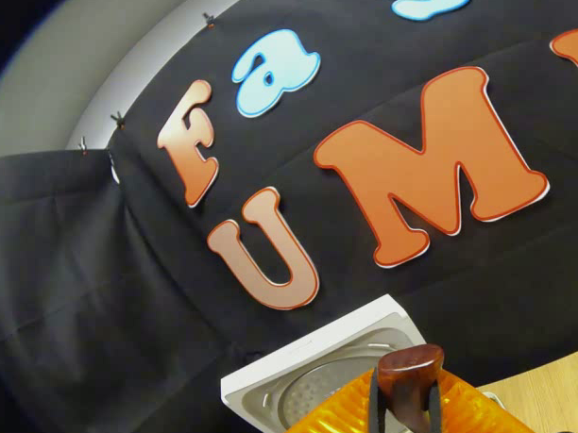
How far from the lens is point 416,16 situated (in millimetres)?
449

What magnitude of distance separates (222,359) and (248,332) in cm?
15.1

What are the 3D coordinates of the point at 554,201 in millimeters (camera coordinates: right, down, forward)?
(449, -39, 372)

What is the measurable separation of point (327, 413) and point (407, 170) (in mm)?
500

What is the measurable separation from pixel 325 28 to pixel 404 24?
17.9 cm

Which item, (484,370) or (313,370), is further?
(484,370)

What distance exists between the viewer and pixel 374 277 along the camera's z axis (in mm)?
588

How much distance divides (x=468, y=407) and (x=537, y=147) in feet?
1.702

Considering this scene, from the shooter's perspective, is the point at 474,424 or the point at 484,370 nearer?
the point at 474,424

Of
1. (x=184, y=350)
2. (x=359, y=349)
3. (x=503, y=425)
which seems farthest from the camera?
(x=184, y=350)

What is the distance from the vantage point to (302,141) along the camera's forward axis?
2.035 feet

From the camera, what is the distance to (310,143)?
61.1cm

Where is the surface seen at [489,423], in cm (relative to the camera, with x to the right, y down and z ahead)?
(5.5, 7.6, 5.8)

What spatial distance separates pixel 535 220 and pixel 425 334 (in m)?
0.357

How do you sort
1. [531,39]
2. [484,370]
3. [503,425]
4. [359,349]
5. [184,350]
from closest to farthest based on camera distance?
[503,425]
[359,349]
[531,39]
[484,370]
[184,350]

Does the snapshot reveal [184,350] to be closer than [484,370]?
No

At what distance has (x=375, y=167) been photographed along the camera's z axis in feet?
1.771

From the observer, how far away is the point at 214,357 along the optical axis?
2.780 feet

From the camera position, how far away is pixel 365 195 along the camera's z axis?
561mm

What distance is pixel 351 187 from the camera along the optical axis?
0.573m

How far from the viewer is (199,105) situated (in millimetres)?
789

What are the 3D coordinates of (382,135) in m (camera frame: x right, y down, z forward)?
(0.164, -0.173, 0.522)

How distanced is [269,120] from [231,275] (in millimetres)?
483
